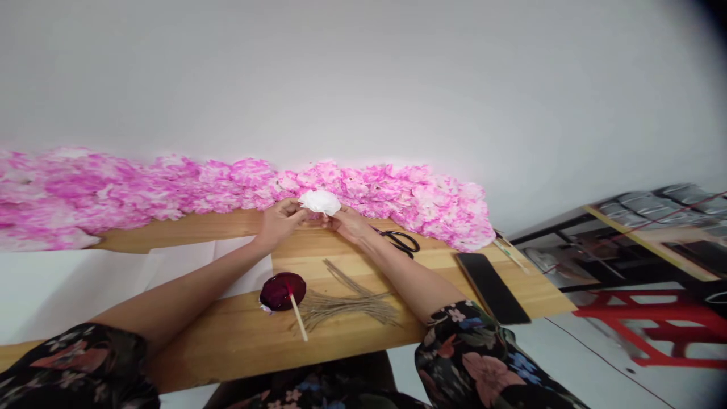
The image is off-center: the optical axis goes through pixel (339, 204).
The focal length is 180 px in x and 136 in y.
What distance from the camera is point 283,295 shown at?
0.887 feet

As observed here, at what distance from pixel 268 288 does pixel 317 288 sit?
0.279ft

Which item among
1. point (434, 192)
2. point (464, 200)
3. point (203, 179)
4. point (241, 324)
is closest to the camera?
point (241, 324)

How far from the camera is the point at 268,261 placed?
33.3cm

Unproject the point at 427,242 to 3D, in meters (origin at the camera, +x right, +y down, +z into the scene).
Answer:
(0.214, 0.124, 0.433)

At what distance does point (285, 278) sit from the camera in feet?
0.920

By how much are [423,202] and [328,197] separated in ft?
0.736

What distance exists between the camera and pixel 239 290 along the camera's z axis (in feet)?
0.947

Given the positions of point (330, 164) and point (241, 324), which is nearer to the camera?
point (241, 324)

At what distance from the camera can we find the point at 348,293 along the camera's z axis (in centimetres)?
30.9

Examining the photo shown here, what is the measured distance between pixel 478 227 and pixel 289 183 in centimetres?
46.4

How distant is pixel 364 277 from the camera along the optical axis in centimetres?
33.6

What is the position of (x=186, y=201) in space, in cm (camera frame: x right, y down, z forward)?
(-30.3, -0.5, 35.1)

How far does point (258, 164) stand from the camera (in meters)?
0.347

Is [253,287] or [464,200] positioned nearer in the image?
[253,287]

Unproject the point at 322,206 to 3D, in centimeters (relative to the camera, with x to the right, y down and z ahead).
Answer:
(-2.9, 0.6, 29.8)

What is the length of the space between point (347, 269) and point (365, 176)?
25.3 centimetres

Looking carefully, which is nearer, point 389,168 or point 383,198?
point 389,168

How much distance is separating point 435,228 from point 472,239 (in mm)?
86

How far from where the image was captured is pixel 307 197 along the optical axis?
1.014 feet

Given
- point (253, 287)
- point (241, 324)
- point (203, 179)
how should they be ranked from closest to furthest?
point (241, 324) → point (253, 287) → point (203, 179)

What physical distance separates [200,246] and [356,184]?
33.4cm

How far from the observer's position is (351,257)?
1.194 feet
